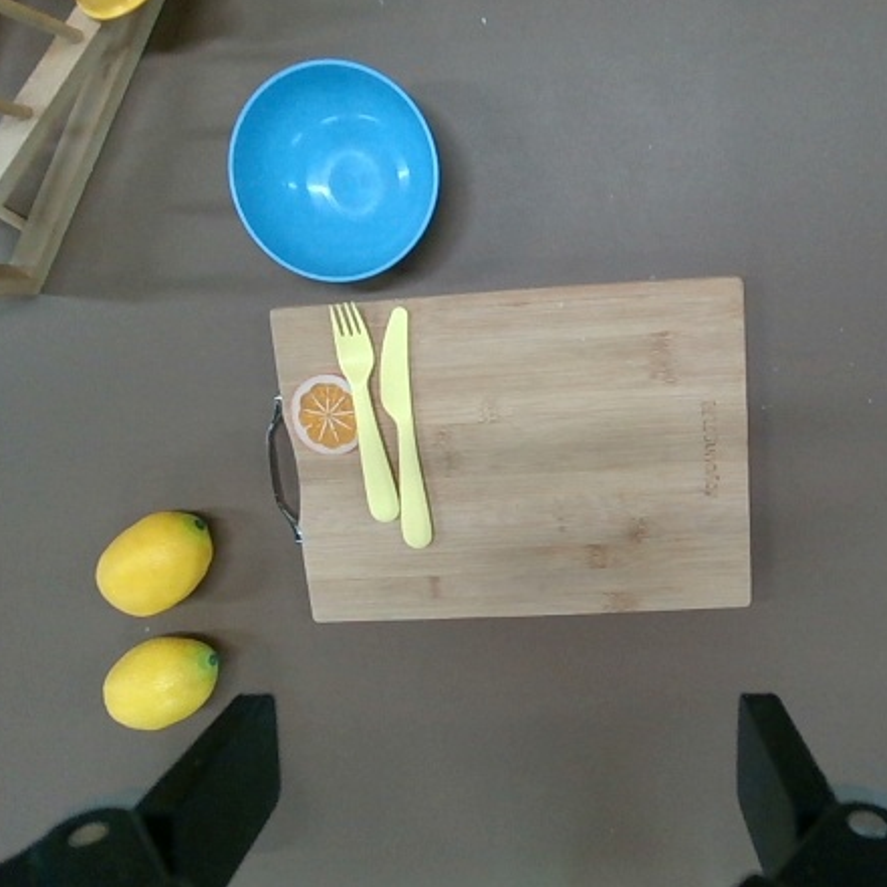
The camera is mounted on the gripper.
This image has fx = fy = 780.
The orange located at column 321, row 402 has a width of 0.04 metres.
